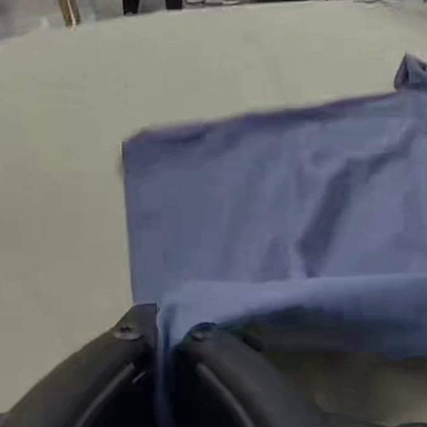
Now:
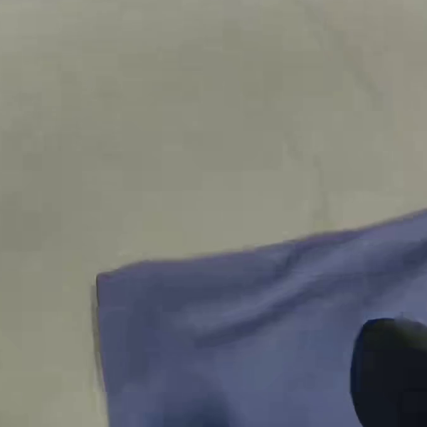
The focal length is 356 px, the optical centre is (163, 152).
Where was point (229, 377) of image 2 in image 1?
[182, 254]
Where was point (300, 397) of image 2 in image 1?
[223, 263]
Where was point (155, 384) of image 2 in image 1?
[142, 261]
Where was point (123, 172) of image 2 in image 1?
[121, 162]
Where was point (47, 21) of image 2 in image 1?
[57, 69]
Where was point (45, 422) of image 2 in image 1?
[78, 288]
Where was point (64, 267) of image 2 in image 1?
[87, 212]
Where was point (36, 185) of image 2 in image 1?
[65, 172]
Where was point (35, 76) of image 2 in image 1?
[54, 108]
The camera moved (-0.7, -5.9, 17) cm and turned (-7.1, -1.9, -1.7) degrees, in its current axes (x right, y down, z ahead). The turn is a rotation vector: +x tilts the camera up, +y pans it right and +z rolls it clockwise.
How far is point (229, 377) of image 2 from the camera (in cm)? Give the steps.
Same point in image 1: (182, 254)
Lens distortion: too large to triangulate
Depth ~ 15.6 cm
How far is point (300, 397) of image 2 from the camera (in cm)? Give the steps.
Same point in image 1: (223, 263)
Lens distortion: too large to triangulate
Depth ~ 14.1 cm
